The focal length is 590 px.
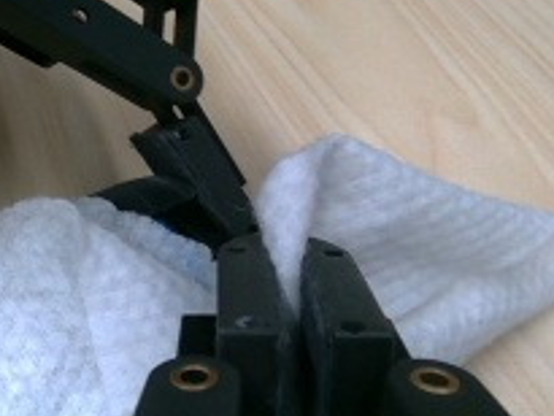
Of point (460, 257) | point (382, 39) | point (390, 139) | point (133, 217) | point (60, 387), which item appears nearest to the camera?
point (60, 387)

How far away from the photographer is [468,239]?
0.129 meters

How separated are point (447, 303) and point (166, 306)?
5.9 centimetres

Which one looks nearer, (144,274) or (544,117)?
(144,274)

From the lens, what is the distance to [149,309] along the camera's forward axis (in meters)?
0.090

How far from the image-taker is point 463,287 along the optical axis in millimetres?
125

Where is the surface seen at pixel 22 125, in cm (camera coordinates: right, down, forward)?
(-8.1, -2.6, 18.1)

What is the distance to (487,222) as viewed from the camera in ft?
0.437

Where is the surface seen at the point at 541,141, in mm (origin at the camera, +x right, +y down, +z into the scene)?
(77, -19, 180)

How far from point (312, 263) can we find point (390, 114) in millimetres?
106

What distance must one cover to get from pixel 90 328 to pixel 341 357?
40 mm

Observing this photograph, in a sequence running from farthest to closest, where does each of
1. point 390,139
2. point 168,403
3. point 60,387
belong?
1. point 390,139
2. point 60,387
3. point 168,403

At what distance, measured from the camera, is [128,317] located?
8.9cm

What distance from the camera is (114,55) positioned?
0.116 m

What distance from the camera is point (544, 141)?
0.590ft

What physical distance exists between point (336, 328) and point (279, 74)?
0.135m

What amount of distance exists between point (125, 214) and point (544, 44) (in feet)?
0.519

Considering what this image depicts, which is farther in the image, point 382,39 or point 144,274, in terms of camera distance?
point 382,39

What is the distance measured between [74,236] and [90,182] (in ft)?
0.259

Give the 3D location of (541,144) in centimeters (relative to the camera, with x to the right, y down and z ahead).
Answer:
(7.6, -1.8, 17.9)

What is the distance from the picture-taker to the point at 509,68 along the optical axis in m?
0.196

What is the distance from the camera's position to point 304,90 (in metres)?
0.190

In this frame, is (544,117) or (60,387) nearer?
(60,387)
